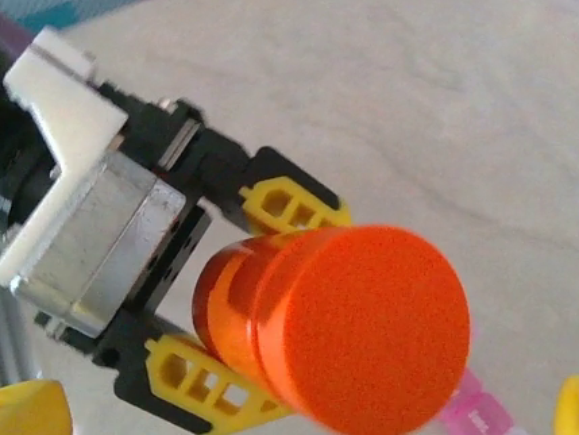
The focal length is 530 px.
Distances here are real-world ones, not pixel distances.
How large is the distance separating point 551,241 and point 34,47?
1.421ft

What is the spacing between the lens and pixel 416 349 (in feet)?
0.395

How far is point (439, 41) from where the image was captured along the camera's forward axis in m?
0.582

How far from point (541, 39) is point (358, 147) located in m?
0.253

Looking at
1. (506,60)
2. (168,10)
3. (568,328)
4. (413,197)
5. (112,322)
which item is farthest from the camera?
(168,10)

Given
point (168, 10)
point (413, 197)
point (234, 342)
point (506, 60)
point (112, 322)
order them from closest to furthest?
1. point (234, 342)
2. point (112, 322)
3. point (413, 197)
4. point (506, 60)
5. point (168, 10)

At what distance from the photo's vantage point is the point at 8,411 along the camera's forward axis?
79mm

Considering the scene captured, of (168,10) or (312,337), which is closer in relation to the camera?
(312,337)

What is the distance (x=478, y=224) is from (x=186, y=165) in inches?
13.27

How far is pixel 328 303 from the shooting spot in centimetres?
11.5

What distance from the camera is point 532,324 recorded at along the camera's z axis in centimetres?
41.3

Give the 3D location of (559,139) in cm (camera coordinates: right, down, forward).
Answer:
(26.0, -7.5, 50.1)

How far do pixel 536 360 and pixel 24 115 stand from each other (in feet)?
1.242

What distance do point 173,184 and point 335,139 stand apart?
34.7 cm

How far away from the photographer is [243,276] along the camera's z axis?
0.151 m

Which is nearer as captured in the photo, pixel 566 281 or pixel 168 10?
pixel 566 281

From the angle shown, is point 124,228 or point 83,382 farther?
point 83,382

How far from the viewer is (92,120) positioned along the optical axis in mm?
133

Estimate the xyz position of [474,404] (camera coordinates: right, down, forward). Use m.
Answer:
(0.128, 0.129, 0.365)

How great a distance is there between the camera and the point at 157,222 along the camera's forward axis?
13.1 cm

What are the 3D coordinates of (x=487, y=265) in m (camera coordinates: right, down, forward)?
(0.167, 0.040, 0.442)

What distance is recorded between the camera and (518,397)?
38.6 cm

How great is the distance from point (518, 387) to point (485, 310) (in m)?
0.062
